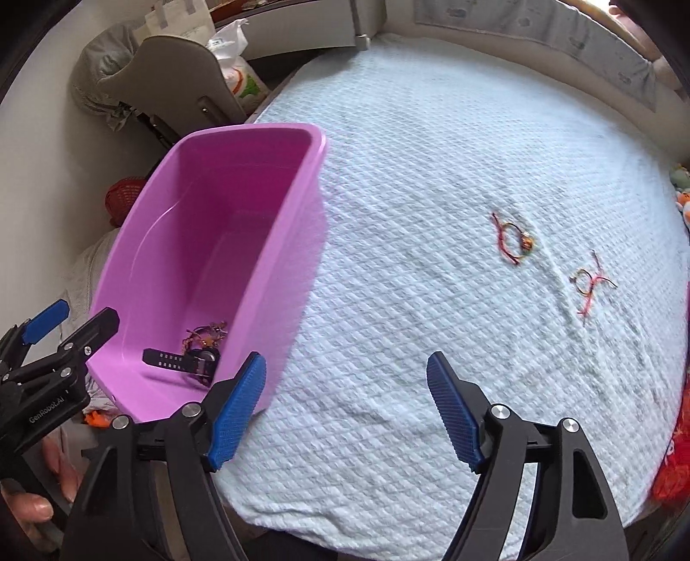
Prompt: Say whether the pale quilted bed seen at (432,173) is located less than 900 millimeters from the camera that shot this.
Response: yes

Prompt: Of the spot at (249,190) and the spot at (375,487), which is a longer way from the camera? Use a full sentence.
Response: Comparing the spot at (249,190) with the spot at (375,487), the object at greater depth is the spot at (249,190).

Prompt: Estimate the true distance between the pale quilted bed seen at (432,173) and the spot at (287,377). Use a full sentence.
Response: The real-world distance between the pale quilted bed seen at (432,173) and the spot at (287,377) is approximately 415 millimeters.

